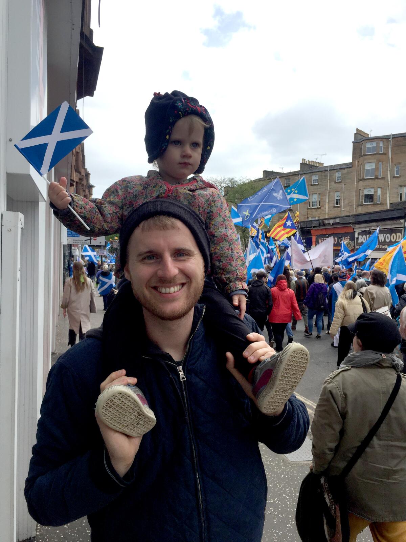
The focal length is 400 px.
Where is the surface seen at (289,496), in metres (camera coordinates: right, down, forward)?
(0.87, 2.26, 3.99)

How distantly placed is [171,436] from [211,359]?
1.05 ft

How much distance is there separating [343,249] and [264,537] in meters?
17.6

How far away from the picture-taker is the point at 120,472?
1.24m

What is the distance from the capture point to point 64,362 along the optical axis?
1425 mm

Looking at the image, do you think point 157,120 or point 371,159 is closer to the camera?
point 157,120

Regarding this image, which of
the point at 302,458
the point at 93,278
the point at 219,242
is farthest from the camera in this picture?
the point at 93,278

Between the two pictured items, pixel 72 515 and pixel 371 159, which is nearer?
pixel 72 515

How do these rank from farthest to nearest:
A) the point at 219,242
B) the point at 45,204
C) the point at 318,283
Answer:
the point at 318,283 → the point at 45,204 → the point at 219,242

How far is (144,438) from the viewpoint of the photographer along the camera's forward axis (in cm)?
141

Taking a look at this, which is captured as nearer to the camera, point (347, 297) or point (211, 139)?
point (211, 139)

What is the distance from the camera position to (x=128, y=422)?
1179mm

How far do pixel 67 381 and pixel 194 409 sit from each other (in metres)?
0.46

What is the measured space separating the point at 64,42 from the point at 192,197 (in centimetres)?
443

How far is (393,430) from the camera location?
251 cm

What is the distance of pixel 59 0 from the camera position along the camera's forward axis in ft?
14.6

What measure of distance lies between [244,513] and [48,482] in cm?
69

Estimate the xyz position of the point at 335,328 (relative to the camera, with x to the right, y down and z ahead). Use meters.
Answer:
(2.58, 1.11, 7.76)

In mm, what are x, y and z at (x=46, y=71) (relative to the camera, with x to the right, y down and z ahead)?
(-1836, -2335, 4660)

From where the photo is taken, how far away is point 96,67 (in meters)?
7.56

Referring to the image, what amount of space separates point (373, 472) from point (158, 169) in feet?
7.44

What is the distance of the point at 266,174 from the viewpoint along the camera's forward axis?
187 feet

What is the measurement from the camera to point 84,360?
144 centimetres
